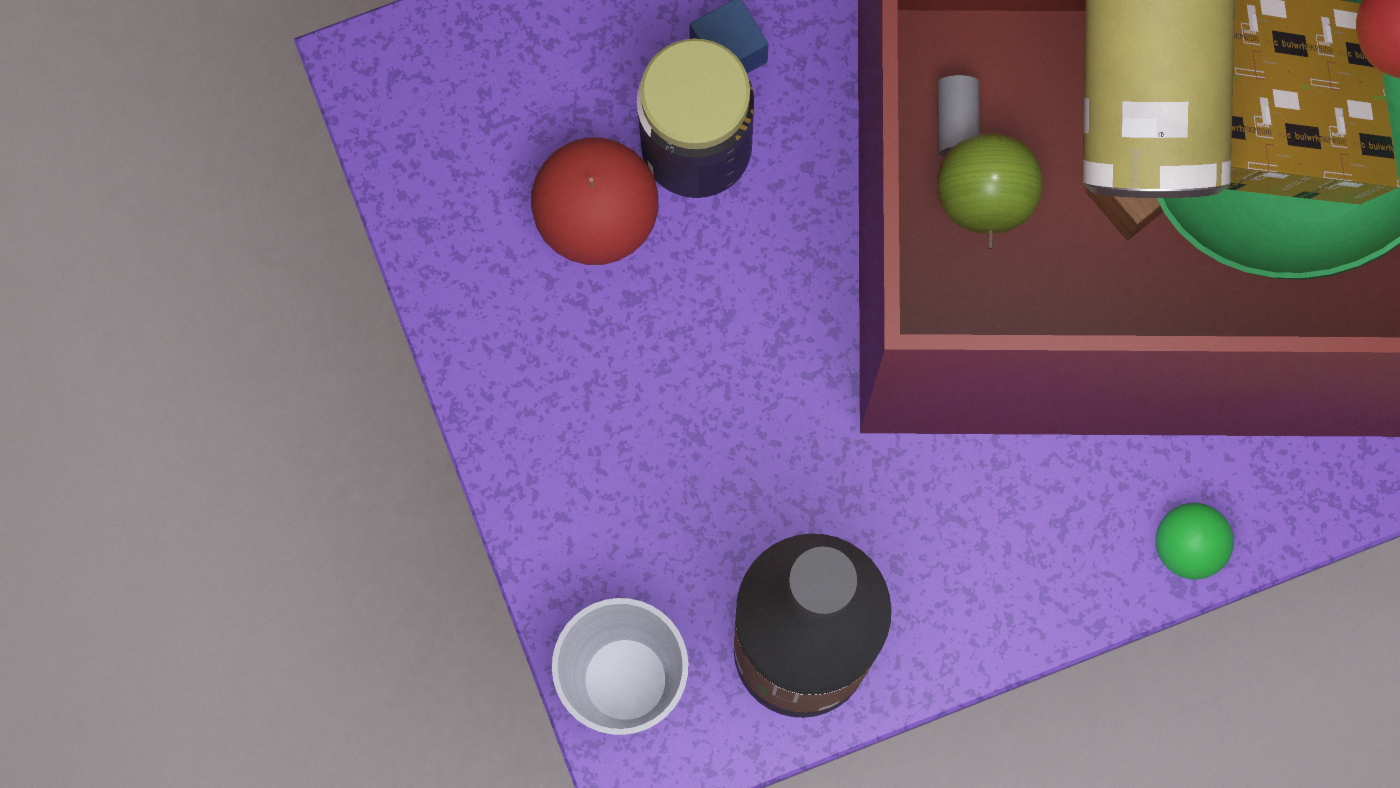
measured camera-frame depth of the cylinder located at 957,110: 1.5 m.
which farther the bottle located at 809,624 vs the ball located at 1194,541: The ball.
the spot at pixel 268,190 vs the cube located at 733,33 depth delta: 0.7 m.
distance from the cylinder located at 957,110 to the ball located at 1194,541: 0.3 m.
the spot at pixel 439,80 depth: 1.5 m.
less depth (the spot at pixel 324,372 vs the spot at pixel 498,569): The spot at pixel 498,569.
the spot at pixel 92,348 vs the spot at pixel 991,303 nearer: The spot at pixel 991,303.
